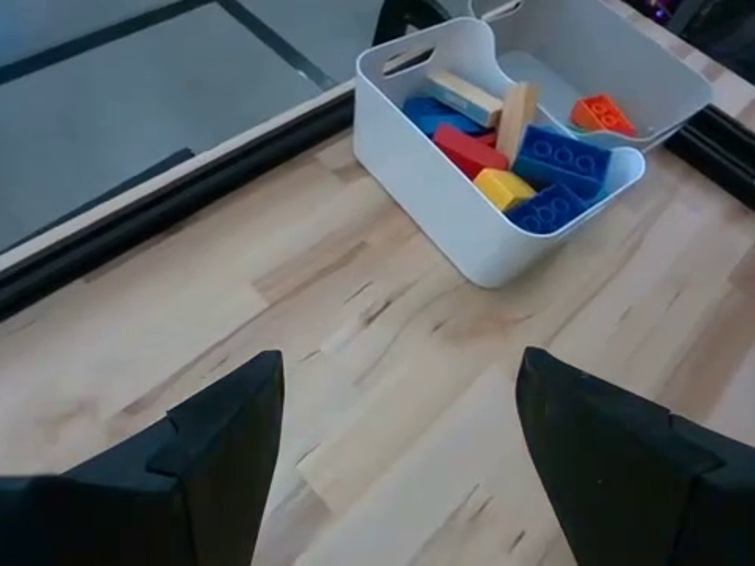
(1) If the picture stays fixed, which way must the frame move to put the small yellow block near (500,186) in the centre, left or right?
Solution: right
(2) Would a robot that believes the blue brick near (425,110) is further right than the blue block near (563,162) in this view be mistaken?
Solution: yes
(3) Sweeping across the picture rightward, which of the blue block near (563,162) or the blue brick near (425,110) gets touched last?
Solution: the blue block
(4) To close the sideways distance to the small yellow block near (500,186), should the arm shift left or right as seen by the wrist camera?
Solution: right
